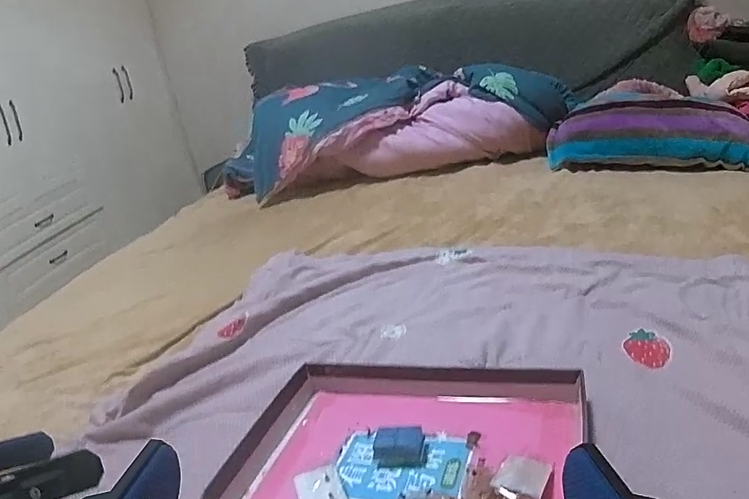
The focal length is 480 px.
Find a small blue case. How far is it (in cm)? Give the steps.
Location: (401, 445)
Edges: (372, 448), (426, 446)
Apparent size = √((426 - 372)² + (448 - 446)²) = 54 px
Real size ≈ 4.7 cm
Distance from the camera = focal length · real size / apparent size = 480 · 4.7 / 54 = 41.8 cm
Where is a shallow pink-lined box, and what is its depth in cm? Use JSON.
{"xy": [439, 373], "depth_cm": 48.9}
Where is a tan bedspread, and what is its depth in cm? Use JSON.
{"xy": [376, 223], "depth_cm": 106.5}
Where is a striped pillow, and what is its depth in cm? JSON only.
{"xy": [659, 137], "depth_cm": 98.2}
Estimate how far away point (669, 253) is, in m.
0.657
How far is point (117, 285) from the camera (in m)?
1.133
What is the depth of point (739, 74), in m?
1.107
